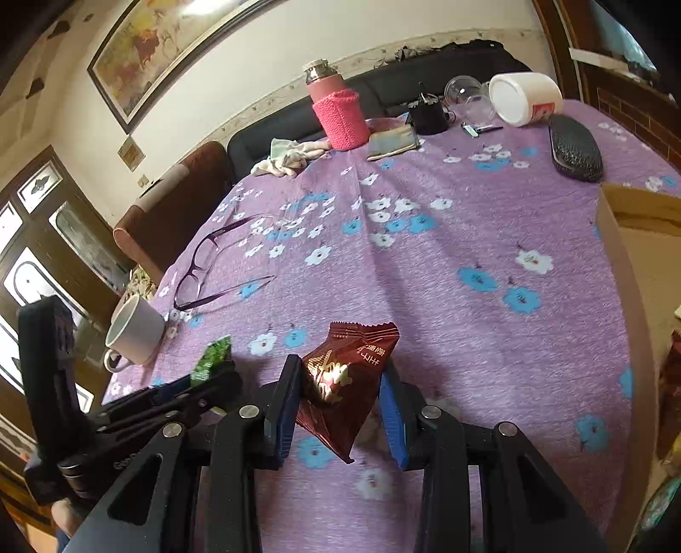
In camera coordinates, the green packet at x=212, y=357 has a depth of 17.4 cm.
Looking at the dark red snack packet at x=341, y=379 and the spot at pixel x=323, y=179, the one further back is the spot at pixel x=323, y=179.
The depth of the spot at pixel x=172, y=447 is 5.5 cm.
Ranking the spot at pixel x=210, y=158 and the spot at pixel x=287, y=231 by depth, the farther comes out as the spot at pixel x=210, y=158.
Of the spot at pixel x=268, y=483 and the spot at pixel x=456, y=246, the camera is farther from the spot at pixel x=456, y=246.
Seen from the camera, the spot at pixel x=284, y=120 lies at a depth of 123.3 cm.
